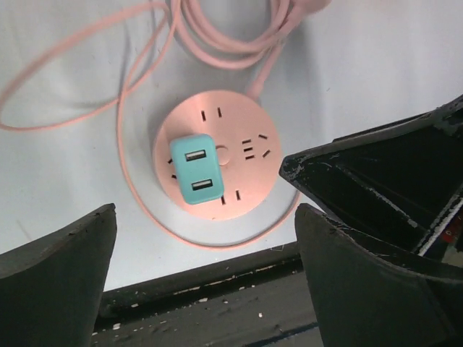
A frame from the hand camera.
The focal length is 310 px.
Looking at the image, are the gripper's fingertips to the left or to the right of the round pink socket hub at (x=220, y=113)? left
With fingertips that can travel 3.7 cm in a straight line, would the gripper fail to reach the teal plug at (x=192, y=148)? yes
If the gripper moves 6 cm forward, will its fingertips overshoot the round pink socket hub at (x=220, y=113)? no
